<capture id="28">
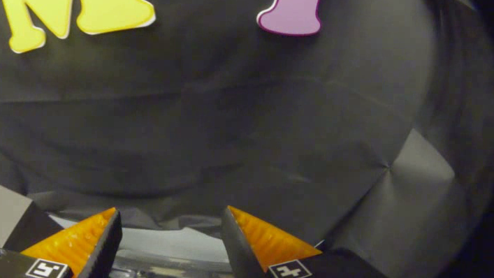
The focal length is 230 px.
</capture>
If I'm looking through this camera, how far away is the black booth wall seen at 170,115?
About 15.9 inches.
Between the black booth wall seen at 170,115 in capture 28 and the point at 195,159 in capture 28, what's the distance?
About 5.8 inches.
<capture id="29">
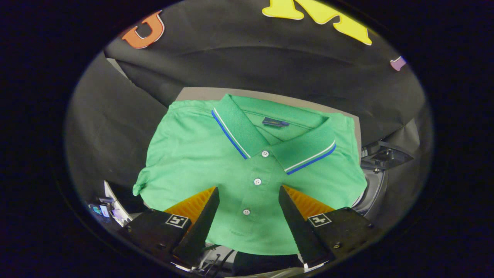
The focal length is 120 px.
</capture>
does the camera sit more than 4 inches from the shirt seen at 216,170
Yes.
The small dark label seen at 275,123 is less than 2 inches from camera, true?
No.
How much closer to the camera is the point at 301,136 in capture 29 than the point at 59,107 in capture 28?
8.4 inches.
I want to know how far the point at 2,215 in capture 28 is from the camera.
About 4.9 inches.
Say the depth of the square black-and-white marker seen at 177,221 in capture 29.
About 2.1 inches.
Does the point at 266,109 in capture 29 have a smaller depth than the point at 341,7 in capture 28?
Yes.
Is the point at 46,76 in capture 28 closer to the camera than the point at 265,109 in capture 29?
No.
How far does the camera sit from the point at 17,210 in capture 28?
About 5.5 inches.
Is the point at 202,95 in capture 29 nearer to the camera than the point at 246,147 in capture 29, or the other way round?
The point at 246,147 in capture 29.
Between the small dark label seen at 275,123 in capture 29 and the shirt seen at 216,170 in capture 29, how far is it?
About 3.8 inches.
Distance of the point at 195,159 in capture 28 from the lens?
About 19.9 inches.
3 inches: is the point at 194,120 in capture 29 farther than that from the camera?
Yes.
